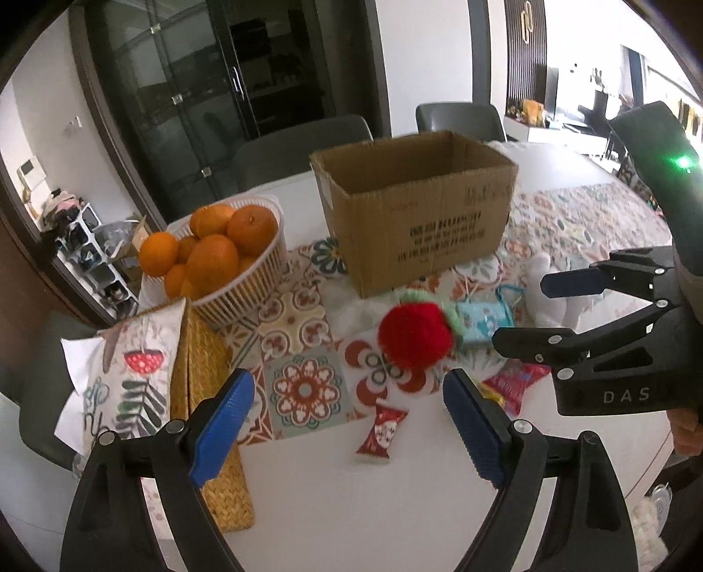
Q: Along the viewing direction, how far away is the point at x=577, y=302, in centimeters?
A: 23.9
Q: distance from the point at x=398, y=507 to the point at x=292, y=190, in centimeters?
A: 59.0
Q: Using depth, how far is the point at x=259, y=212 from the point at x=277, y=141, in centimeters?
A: 38.0
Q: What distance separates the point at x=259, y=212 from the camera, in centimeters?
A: 31.5
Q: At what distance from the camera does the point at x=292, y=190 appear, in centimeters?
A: 55.7
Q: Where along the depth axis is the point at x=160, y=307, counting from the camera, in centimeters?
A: 24.0
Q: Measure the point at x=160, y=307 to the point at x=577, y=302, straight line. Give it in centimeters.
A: 47.8
